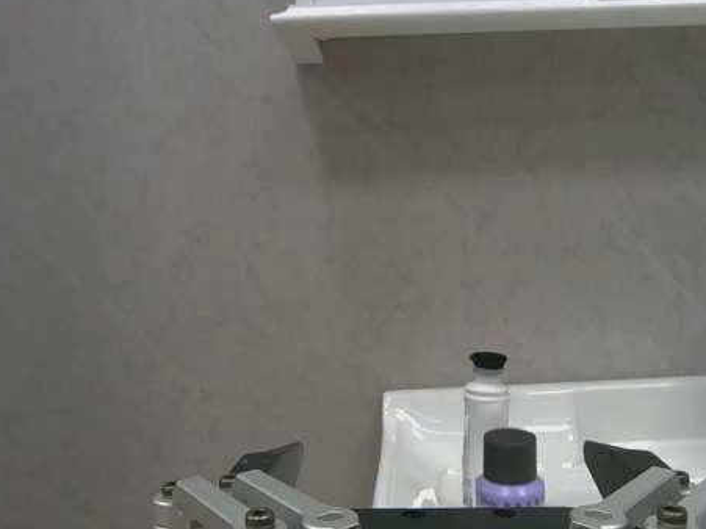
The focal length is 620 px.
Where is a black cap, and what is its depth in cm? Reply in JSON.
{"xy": [509, 446], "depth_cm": 38.1}
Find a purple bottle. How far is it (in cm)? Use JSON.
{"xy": [509, 484], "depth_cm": 38.3}
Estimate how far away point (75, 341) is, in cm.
70.1
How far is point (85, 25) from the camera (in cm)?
65.2
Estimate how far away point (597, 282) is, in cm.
69.9
